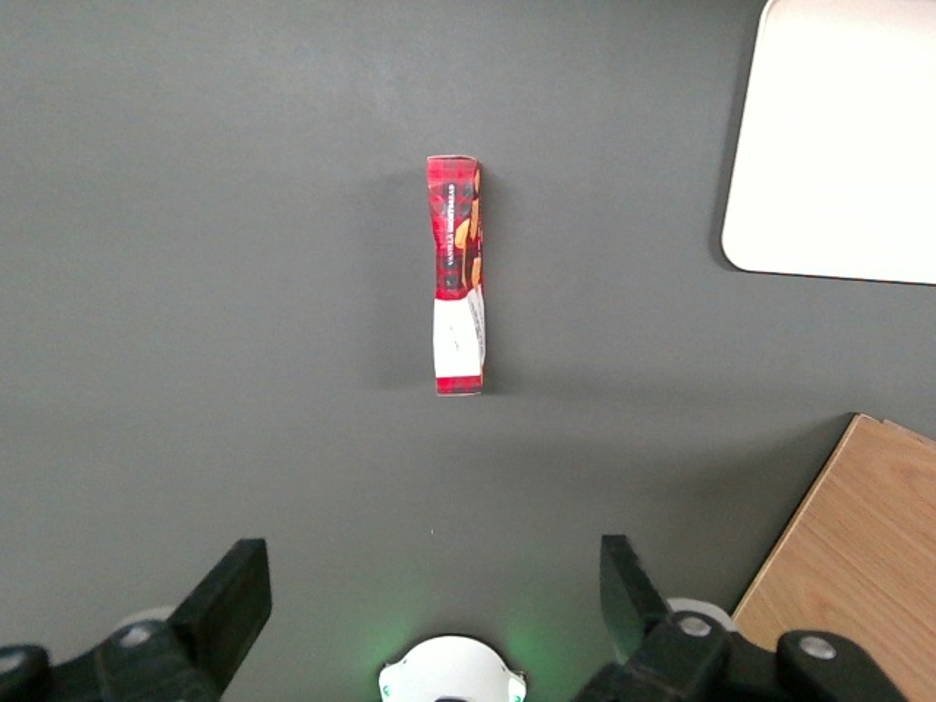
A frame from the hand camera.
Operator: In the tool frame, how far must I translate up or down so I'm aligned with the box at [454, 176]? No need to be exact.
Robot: up: 15 centimetres
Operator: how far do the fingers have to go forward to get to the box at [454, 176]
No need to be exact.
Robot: about 34 centimetres
